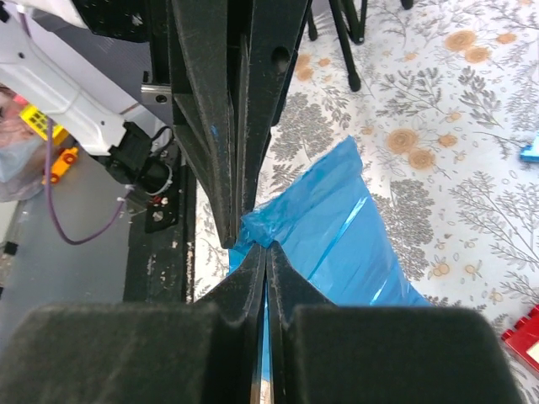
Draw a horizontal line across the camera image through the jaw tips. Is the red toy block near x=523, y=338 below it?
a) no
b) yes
b
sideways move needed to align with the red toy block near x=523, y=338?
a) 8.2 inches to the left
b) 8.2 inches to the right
b
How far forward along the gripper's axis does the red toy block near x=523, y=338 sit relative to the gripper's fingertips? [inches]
0.3 inches.
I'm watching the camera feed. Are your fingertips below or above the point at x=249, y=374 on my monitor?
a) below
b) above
b
